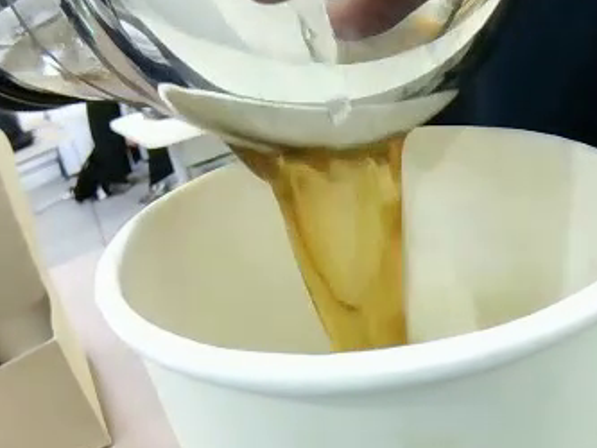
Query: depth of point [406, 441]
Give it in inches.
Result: about 2.5 in
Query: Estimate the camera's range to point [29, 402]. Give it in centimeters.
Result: about 40.6 cm
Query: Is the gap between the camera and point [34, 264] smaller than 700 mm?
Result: yes
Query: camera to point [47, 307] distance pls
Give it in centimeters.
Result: about 50.3 cm
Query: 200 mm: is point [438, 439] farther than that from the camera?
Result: no
